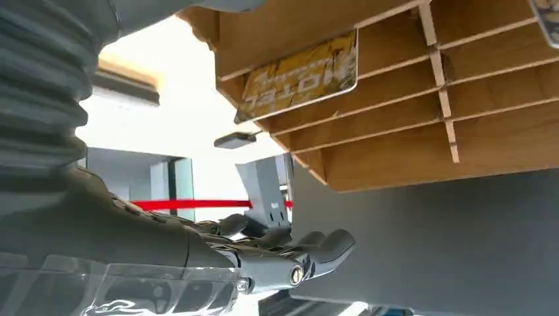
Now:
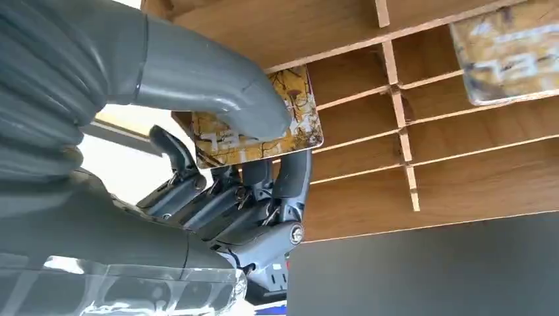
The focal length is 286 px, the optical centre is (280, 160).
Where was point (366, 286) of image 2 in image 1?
[371, 231]
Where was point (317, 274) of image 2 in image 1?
[322, 219]
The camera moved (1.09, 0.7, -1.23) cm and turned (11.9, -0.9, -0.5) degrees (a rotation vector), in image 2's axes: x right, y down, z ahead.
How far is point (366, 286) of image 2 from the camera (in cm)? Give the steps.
In image 1: (371, 231)
Lens distortion: small
Corrected for the turn = (371, 231) rotated by (-11.9, 0.9, 0.5) degrees = (382, 300)
Shift in x = 382 - 366 = 16 px
Pixels from centre = 382 - 280 = 102 px
Depth = (focal length · move right - pixels from centre · move ahead) / shift = (286 · 1.09 - 102 · (-1.23)) / 16 = (311.74 - (-125.46)) / 16 = 437.2 / 16 = 27.3 cm
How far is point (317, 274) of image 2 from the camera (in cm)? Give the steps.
In image 1: (322, 219)
Lens distortion: small
Corrected for the turn = (322, 219) rotated by (-11.9, 0.9, 0.5) degrees = (329, 285)
Shift in x = 329 - 317 = 12 px
Pixels from centre = 329 - 280 = 49 px
Depth = (focal length · move right - pixels from centre · move ahead) / shift = (286 · 1.09 - 49 · (-1.23)) / 12 = (311.74 - (-60.27)) / 12 = 372.01 / 12 = 31.0 cm
